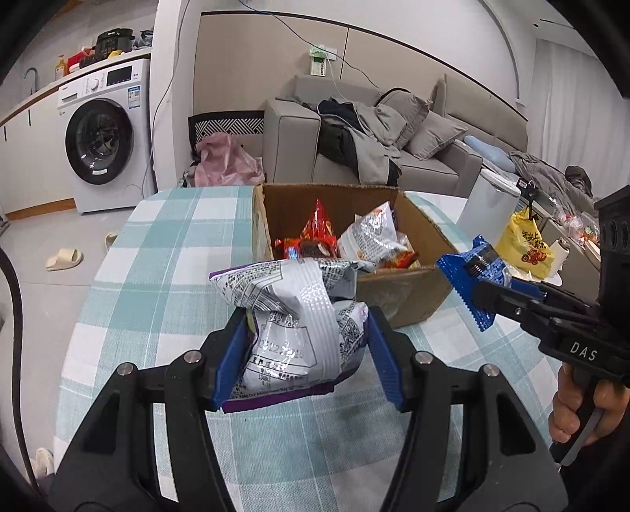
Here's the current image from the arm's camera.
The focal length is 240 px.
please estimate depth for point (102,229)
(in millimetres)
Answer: 1191 mm
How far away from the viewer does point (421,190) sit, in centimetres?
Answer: 157.6 cm
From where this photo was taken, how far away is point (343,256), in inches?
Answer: 10.7 in
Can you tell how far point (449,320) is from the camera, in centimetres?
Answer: 34.1 cm
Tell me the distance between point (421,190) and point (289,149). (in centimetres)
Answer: 97.0 cm
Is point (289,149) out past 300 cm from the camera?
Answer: no
